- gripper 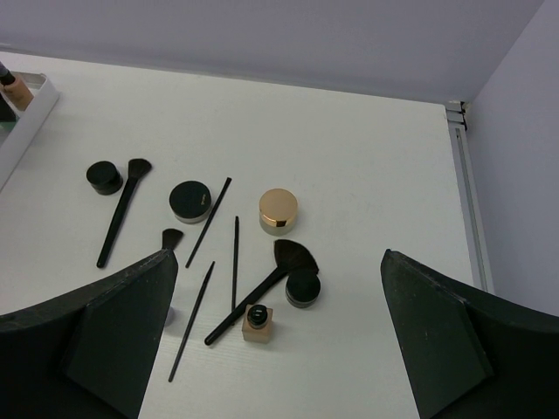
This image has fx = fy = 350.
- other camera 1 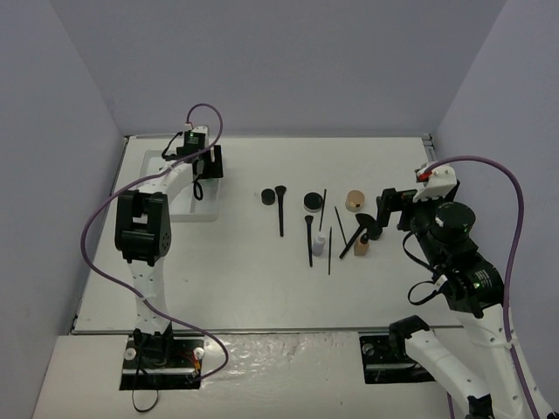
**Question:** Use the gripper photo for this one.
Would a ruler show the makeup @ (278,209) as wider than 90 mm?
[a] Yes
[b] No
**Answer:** [b]

